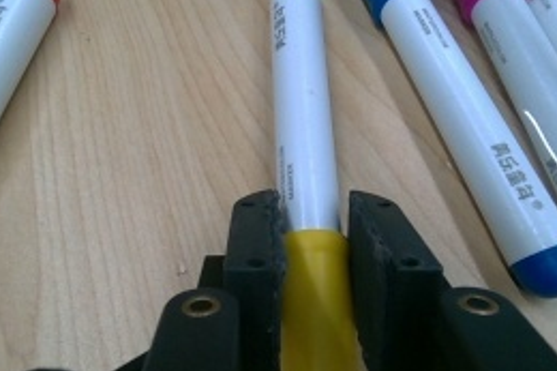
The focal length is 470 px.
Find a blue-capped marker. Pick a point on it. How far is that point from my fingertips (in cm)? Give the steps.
Where the fingertips would meet: pixel (310, 233), depth ~ 11.2 cm
Blue-capped marker: pixel (547, 262), depth ~ 10.1 cm
Forward = object depth - fingertip depth = 10.1 - 11.2 = -1.1 cm
Right of the fingertips ~ 5.1 cm
Down from the fingertips ~ 0.6 cm
Distance = sqrt(forward**2 + right**2 + down**2) = sqrt((-1.1)**2 + 5.1**2 + 0.6**2) = 5.3 cm
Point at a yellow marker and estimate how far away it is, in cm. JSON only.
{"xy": [320, 352], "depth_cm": 8.2}
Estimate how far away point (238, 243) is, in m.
0.078
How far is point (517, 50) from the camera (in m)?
0.127
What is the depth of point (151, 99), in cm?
13.3
